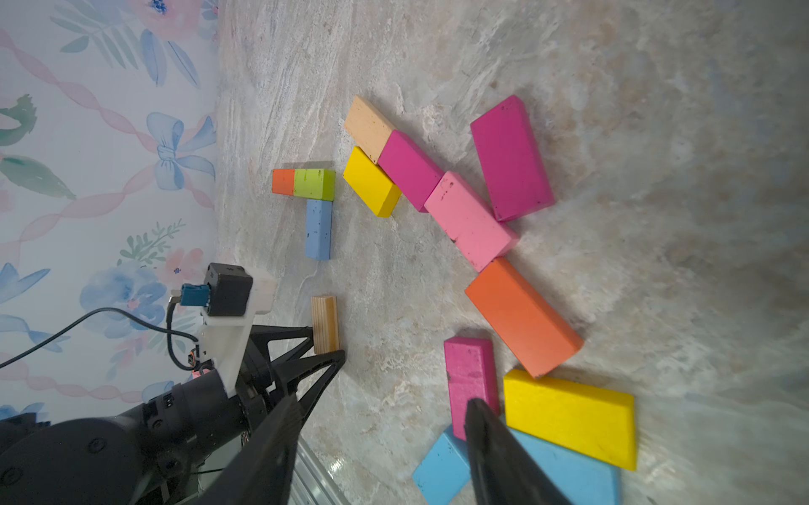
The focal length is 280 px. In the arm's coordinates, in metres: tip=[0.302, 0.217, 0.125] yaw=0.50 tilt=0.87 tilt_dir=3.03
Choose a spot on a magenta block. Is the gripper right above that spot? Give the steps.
Magenta block: pixel (468, 367)
Going straight down, the gripper lands at: (506, 344)
Error right in the image ≈ -0.024 m
Error up in the image ≈ -0.020 m
Image right, in the arm's axes = (cos(yaw), sin(yaw)) = (cos(0.50), sin(0.50)) = (0.878, 0.479)
Image up, in the arm's axes = (-sin(yaw), cos(yaw)) = (-0.479, 0.878)
Move = error right × image right + error up × image up = -0.024 × (0.878, 0.479) + (-0.020) × (-0.479, 0.878) = (-0.011, -0.029) m
Target = tip + move = (0.302, 0.217) + (-0.011, -0.029) = (0.291, 0.188) m
Length of the move = √((-0.011)² + (-0.029)²) = 0.031 m
Lined up (within 0.02 m)? 0.031 ≥ 0.02, so no
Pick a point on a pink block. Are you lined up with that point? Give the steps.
Pink block: pixel (470, 219)
Going straight down, the gripper lands at: (506, 344)
Error right in the image ≈ -0.023 m
Error up in the image ≈ 0.070 m
Image right, in the arm's axes = (cos(yaw), sin(yaw)) = (cos(0.50), sin(0.50)) = (0.878, 0.479)
Image up, in the arm's axes = (-sin(yaw), cos(yaw)) = (-0.479, 0.878)
Move = error right × image right + error up × image up = -0.023 × (0.878, 0.479) + 0.070 × (-0.479, 0.878) = (-0.054, 0.050) m
Target = tip + move = (0.302, 0.217) + (-0.054, 0.050) = (0.248, 0.267) m
Length of the move = √((-0.054)² + 0.050²) = 0.074 m
Lined up (within 0.02 m)? 0.074 ≥ 0.02, so no
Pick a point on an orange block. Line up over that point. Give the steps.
Orange block: pixel (282, 182)
Going straight down, the gripper lands at: (506, 344)
Error right in the image ≈ -0.279 m
Error up in the image ≈ 0.128 m
Image right, in the arm's axes = (cos(yaw), sin(yaw)) = (cos(0.50), sin(0.50)) = (0.878, 0.479)
Image up, in the arm's axes = (-sin(yaw), cos(yaw)) = (-0.479, 0.878)
Move = error right × image right + error up × image up = -0.279 × (0.878, 0.479) + 0.128 × (-0.479, 0.878) = (-0.306, -0.021) m
Target = tip + move = (0.302, 0.217) + (-0.306, -0.021) = (-0.004, 0.196) m
Length of the move = √((-0.306)² + (-0.021)²) = 0.307 m
Already lined up (within 0.02 m)? 0.307 ≥ 0.02, so no
